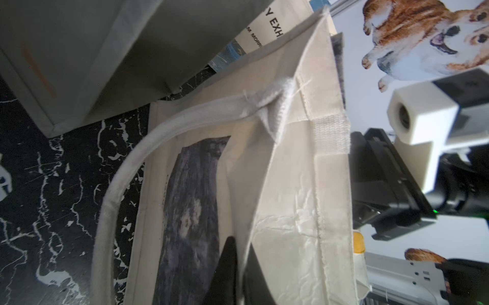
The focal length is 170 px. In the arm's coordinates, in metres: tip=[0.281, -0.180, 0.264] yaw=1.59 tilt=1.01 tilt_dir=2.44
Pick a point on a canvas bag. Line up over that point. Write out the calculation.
Canvas bag: pixel (303, 195)
Where the gripper would land: (121, 210)
Gap right in the image ≈ 0.115 m
Gap up in the image ≈ 0.023 m
Image right, in the arm's axes = (cos(yaw), sin(yaw)) = (cos(1.59), sin(1.59)) = (-0.019, 1.000)
Image up, in the arm's axes = (-sin(yaw), cos(yaw)) = (-1.000, -0.019)
Move = gap right × image right + gap up × image up = 0.115 × (-0.019, 1.000) + 0.023 × (-1.000, -0.019) = (-0.025, 0.115) m
Target = tip + move = (0.281, -0.180) + (-0.025, 0.115) = (0.256, -0.065) m
Distance to move = √((-0.025)² + 0.115²) = 0.118 m
Lined up to begin with (within 0.02 m)? 0.118 ≥ 0.02, so no
